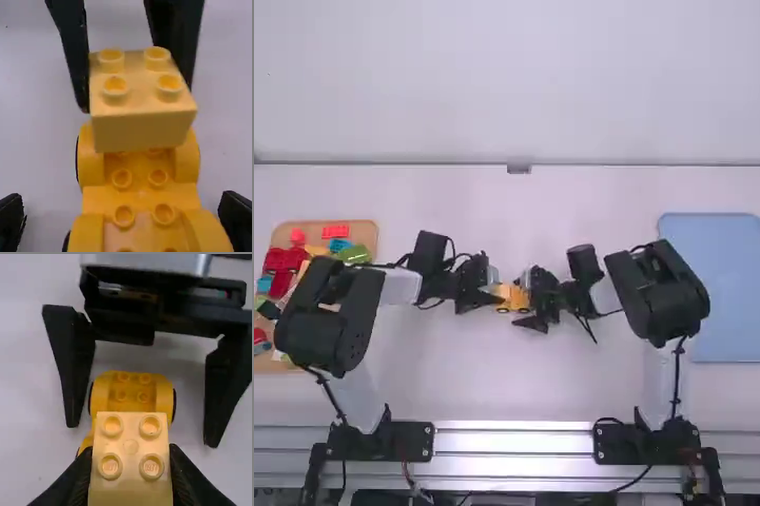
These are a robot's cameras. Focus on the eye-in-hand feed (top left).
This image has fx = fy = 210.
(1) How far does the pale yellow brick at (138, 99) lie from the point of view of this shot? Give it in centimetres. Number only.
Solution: 6.4
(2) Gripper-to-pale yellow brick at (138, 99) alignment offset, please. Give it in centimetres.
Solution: right: 0.5 / up: 5.3
